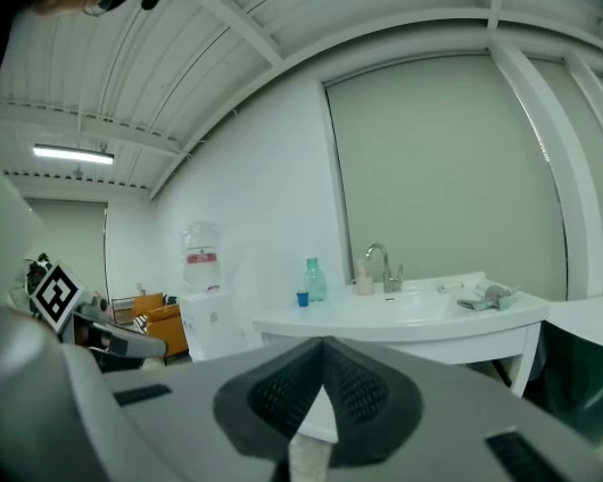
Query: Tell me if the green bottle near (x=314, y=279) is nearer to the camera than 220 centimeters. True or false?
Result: true
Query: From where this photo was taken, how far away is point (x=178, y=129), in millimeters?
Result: 1949 millimeters
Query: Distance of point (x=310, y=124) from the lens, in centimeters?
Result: 115.9 centimeters
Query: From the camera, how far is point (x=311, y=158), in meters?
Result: 1.137 meters
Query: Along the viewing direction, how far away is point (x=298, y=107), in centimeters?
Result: 122.6 centimeters
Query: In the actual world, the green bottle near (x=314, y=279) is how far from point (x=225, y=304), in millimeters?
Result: 650 millimeters
